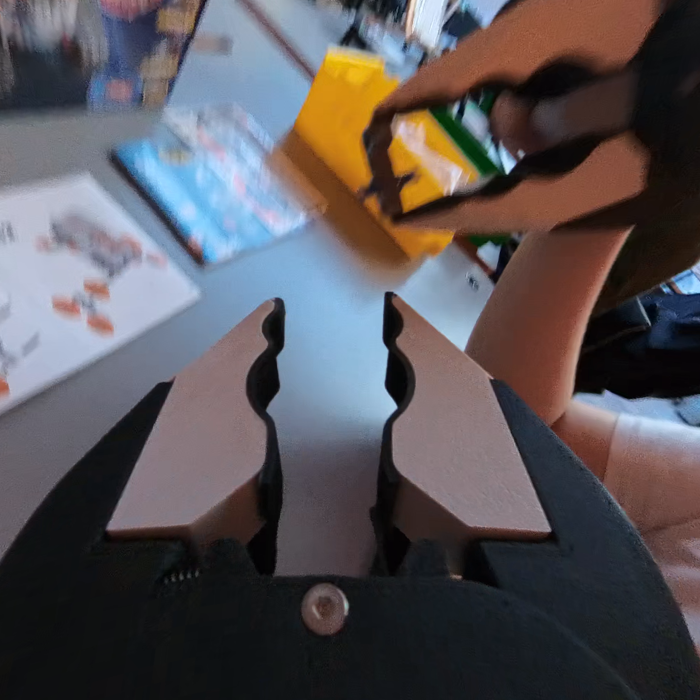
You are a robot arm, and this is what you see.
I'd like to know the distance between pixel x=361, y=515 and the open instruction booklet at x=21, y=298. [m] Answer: 0.273m
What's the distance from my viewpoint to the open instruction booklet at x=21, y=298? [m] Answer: 0.223m
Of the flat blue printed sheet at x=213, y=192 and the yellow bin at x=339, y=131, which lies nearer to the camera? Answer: the flat blue printed sheet
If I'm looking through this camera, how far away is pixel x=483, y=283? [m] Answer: 0.737m
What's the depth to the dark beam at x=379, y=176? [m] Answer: 0.140m
